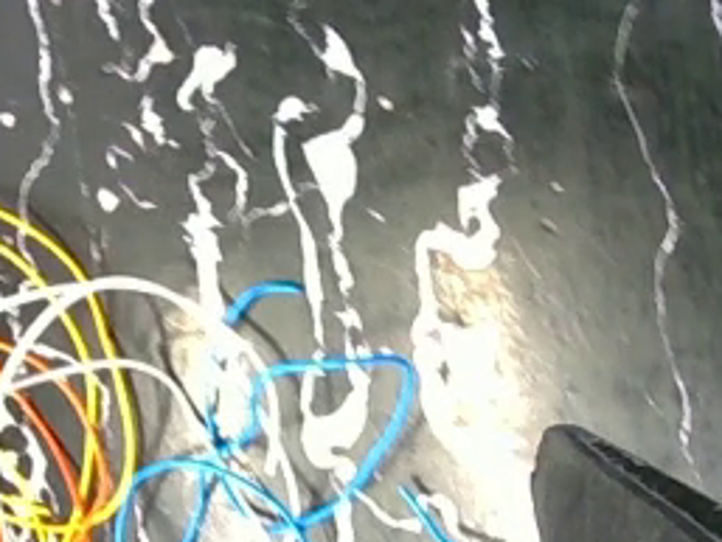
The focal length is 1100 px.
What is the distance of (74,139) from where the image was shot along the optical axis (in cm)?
34.0

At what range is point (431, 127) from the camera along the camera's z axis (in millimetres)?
285

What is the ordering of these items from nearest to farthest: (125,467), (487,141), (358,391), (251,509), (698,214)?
(698,214) → (487,141) → (358,391) → (251,509) → (125,467)

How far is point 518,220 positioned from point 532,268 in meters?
0.012

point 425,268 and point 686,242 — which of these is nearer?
point 686,242

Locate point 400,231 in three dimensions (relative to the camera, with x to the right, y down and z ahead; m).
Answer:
(0.010, -0.010, 0.293)

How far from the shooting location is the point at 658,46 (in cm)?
25.8

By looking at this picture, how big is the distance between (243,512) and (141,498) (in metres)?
0.040

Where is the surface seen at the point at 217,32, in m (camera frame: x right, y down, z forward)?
(-0.041, -0.067, 0.311)

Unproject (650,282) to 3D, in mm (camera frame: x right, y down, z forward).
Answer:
(67, 3, 265)

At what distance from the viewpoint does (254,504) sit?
0.326 m

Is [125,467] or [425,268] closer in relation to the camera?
[425,268]

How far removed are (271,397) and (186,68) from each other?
9.8 centimetres

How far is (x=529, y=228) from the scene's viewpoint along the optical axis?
0.277 metres

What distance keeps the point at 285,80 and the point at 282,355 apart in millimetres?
77

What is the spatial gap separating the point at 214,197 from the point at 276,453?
7.7 centimetres

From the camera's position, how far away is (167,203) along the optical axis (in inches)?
12.86

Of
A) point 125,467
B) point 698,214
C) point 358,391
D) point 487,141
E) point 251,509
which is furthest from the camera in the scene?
point 125,467

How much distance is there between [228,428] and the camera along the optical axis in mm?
326

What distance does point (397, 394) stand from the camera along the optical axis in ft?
0.981

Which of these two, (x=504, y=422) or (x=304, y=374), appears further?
(x=304, y=374)

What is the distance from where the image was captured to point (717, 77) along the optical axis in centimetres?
25.3

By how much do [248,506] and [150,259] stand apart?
8.0 centimetres
